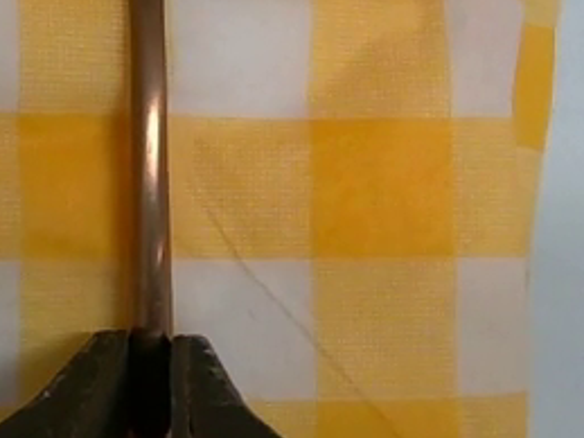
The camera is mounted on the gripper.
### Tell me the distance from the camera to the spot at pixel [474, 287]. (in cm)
16.9

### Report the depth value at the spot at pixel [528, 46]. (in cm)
18.8

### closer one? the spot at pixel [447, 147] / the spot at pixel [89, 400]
spot at pixel [89, 400]

